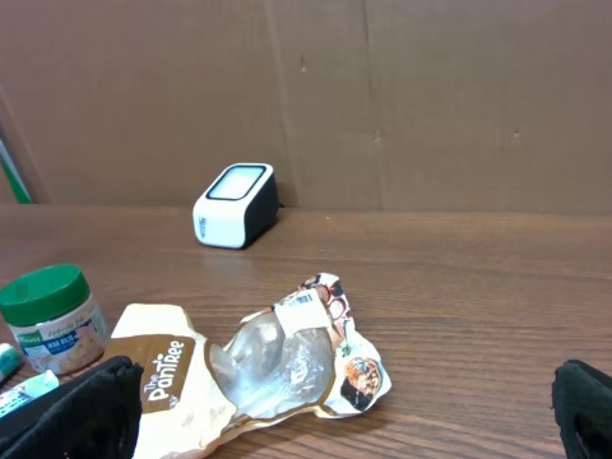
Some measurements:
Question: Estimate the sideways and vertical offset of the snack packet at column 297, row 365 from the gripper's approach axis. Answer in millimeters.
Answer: Left 45 millimeters and down 149 millimeters

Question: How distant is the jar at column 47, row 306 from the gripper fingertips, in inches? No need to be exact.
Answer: About 15 inches

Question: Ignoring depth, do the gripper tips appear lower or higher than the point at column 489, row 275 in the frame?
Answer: Lower

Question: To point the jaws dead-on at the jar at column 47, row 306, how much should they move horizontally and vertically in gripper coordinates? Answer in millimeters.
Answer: Left 267 millimeters and down 136 millimeters

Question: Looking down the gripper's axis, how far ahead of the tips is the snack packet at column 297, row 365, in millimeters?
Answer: About 165 millimeters

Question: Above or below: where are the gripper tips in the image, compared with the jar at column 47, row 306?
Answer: Below

